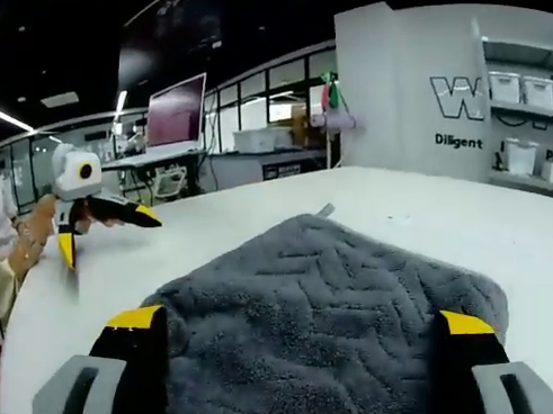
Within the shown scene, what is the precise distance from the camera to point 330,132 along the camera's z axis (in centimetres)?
239.3

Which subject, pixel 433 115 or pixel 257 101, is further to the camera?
pixel 257 101

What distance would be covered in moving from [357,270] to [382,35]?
2967 mm

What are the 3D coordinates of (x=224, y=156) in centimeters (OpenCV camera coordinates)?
(-58.9, -56.2, 261.3)

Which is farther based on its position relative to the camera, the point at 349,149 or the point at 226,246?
the point at 349,149

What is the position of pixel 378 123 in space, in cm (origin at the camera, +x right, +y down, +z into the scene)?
(112.4, -93.8, 235.9)

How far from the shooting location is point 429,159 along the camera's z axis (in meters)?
2.12

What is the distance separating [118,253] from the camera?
30.7 cm

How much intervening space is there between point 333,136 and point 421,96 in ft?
3.63

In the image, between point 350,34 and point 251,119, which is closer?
point 350,34

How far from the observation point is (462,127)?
1.77 m

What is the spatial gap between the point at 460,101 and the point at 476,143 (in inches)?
18.22

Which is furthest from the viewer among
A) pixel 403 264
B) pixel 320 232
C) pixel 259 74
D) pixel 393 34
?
pixel 259 74

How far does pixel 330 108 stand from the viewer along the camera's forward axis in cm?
228.7

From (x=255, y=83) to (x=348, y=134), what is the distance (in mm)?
3089

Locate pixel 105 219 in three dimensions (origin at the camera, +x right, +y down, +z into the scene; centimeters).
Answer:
(-28.3, 2.1, 31.9)

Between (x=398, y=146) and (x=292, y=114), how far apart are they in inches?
94.33

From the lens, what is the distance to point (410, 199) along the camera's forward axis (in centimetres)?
49.5

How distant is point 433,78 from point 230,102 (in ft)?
15.60

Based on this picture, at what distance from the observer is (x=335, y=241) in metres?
0.15

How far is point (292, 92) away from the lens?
13.278 feet

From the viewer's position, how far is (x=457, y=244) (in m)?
0.26

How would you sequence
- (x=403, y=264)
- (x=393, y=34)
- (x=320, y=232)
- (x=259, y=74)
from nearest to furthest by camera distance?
(x=403, y=264)
(x=320, y=232)
(x=393, y=34)
(x=259, y=74)
